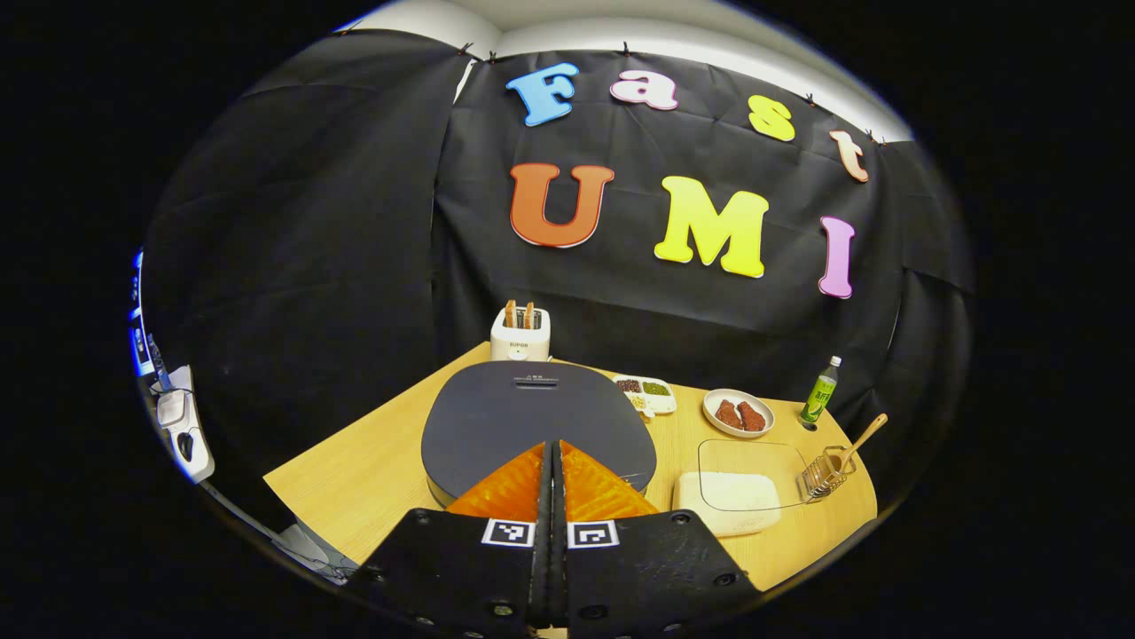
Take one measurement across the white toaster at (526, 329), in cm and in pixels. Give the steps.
Real size: about 11.9 cm
Endpoints: (491, 329), (550, 330)
Apparent size = sqrt((550 - 491)^2 + (330 - 329)^2) = 59 px
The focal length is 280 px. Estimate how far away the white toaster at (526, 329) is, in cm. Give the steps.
Distance = focal length * real size / apparent size = 280 * 11.9 / 59 = 56.5 cm
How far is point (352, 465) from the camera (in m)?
0.27
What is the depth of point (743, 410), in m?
0.54
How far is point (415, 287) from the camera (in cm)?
82.2
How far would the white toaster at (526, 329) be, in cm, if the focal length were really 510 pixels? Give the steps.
Distance = focal length * real size / apparent size = 510 * 11.9 / 59 = 102.9 cm
